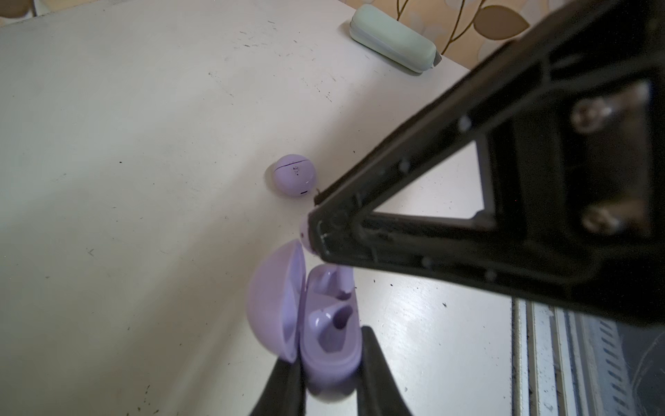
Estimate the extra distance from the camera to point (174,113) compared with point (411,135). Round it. Point (174,113) sits 23 centimetres further back.
